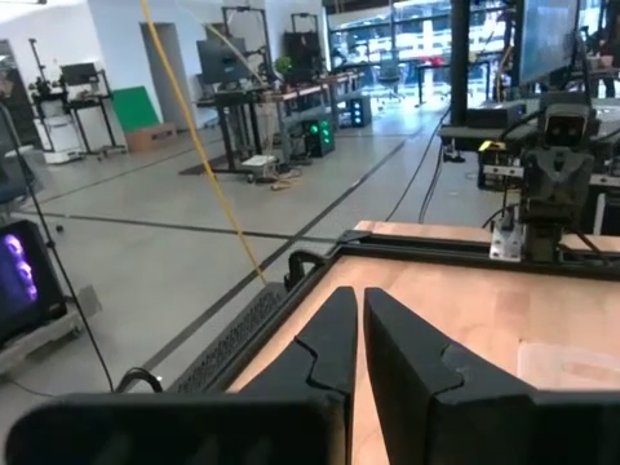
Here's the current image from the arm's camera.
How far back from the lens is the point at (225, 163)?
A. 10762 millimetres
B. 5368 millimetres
B
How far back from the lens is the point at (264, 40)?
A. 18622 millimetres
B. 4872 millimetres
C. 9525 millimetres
B
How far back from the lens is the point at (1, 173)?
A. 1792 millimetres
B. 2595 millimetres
B
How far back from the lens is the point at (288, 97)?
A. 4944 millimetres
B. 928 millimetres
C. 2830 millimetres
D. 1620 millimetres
A
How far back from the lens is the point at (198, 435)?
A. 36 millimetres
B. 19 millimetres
A
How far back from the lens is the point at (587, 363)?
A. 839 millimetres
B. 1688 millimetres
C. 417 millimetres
C
